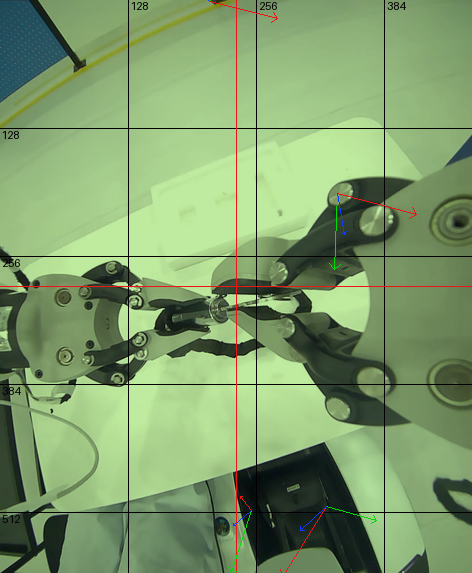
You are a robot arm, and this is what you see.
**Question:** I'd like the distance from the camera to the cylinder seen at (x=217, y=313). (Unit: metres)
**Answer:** approx. 0.157 m

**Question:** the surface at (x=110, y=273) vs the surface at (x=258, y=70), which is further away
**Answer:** the surface at (x=258, y=70)

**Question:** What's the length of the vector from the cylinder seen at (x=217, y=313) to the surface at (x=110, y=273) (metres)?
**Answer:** approx. 0.089 m

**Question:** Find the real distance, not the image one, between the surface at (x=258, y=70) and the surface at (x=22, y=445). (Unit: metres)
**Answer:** approx. 2.720 m

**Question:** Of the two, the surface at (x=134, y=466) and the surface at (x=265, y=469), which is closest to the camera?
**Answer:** the surface at (x=134, y=466)

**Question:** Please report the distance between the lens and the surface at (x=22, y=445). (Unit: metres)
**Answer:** approx. 1.003 m

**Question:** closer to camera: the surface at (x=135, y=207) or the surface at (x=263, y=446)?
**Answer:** the surface at (x=263, y=446)

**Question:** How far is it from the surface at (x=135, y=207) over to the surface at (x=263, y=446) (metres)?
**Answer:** approx. 1.357 m

